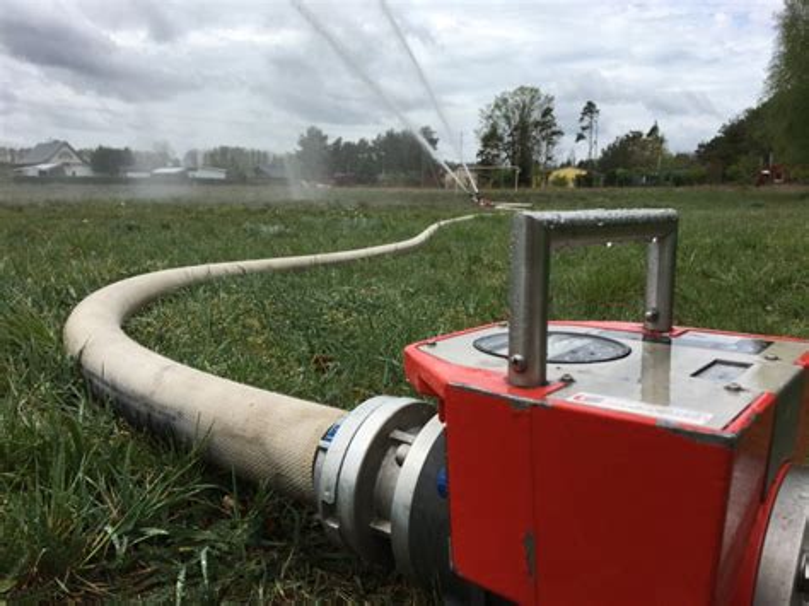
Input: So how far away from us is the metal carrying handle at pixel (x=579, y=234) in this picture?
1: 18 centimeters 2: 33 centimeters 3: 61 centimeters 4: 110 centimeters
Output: 3: 61 centimeters
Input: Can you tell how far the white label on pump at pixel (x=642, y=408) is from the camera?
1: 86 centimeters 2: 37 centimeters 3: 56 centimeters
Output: 3: 56 centimeters
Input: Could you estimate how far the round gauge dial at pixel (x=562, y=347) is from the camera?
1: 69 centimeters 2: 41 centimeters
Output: 1: 69 centimeters
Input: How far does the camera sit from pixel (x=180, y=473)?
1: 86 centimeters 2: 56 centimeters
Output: 1: 86 centimeters
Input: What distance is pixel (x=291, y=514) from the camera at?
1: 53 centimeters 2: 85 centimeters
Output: 2: 85 centimeters
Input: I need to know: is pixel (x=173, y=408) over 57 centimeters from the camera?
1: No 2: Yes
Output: 2: Yes
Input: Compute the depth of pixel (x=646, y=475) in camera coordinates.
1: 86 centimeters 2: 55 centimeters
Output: 2: 55 centimeters
